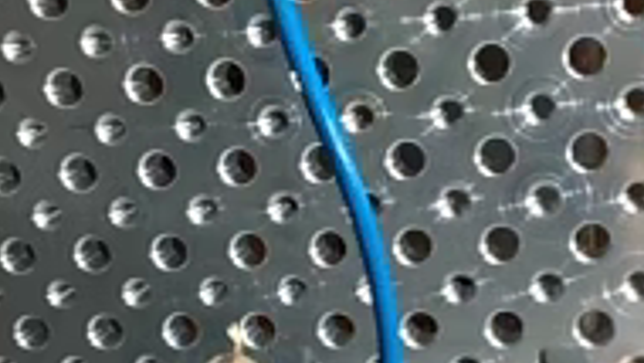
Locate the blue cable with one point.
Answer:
(330, 130)

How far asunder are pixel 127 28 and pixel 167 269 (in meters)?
0.057

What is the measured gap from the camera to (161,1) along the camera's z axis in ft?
0.776

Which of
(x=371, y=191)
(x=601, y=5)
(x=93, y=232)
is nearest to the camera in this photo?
(x=601, y=5)

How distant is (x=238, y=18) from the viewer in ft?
0.761

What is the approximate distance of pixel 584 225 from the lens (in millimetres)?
220

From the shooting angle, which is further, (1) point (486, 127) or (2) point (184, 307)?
(2) point (184, 307)

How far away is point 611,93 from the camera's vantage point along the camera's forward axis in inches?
8.39

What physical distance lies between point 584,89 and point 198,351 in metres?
0.112

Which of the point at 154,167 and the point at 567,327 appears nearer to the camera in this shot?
the point at 567,327

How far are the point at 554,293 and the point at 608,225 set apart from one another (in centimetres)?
2.0

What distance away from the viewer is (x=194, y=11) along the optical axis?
234 mm

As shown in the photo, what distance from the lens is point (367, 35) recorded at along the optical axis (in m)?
0.225

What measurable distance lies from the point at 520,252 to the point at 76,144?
0.108 meters

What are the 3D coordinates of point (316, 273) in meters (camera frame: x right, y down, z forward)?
(-0.001, 0.022, 0.240)

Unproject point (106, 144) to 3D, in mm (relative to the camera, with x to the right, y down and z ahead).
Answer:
(-50, -9, 247)

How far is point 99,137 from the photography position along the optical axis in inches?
9.74

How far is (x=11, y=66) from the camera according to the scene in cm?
25.0
